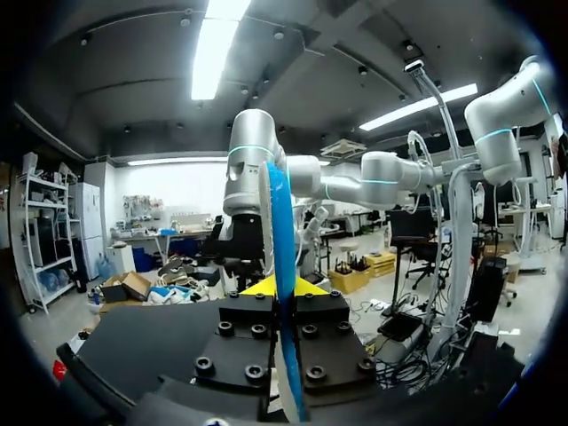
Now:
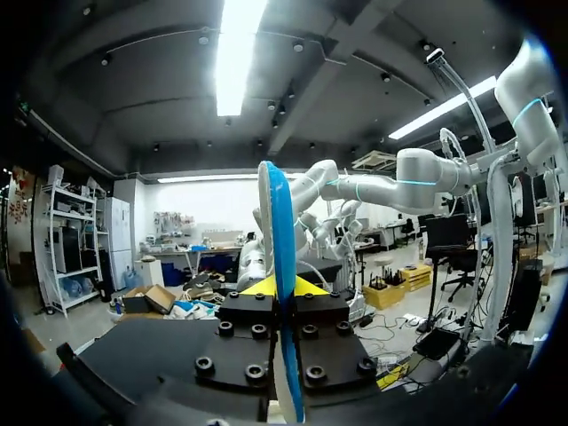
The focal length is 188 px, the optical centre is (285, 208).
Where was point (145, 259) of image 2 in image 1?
[117, 245]
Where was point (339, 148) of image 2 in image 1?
[309, 134]
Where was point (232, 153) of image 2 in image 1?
[203, 136]
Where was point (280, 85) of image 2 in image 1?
[256, 70]
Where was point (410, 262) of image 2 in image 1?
[375, 249]
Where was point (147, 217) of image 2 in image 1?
[117, 202]
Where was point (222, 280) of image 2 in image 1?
[194, 264]
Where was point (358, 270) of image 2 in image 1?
[324, 254]
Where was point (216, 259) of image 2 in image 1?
[186, 243]
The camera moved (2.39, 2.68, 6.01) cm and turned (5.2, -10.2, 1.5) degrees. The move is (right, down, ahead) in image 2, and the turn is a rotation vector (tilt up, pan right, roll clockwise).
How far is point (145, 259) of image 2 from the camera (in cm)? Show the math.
In image 1: (117, 245)
Lens distortion: too large to triangulate
Estimated depth ≈ 268.8 cm
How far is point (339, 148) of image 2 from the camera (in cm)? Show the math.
In image 1: (309, 134)
Lens distortion: small
Without the rotation = (309, 134) rotated by (-5.2, 10.2, -1.5) degrees = (341, 150)
Parallax in x = 341 - 339 = 2 px, too small to triangulate
Estimated depth ≈ 532.3 cm
